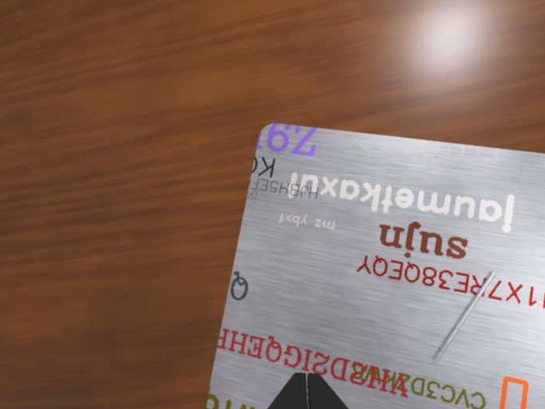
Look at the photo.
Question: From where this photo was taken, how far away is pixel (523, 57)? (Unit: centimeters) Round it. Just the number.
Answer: 32

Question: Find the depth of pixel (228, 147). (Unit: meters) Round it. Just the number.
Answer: 0.36

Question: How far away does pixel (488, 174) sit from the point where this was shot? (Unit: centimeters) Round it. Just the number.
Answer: 31

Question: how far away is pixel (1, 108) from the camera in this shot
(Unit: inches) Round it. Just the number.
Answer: 17

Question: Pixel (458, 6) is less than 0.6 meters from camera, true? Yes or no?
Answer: Yes.

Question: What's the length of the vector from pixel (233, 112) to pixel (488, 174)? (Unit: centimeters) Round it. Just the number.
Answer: 21

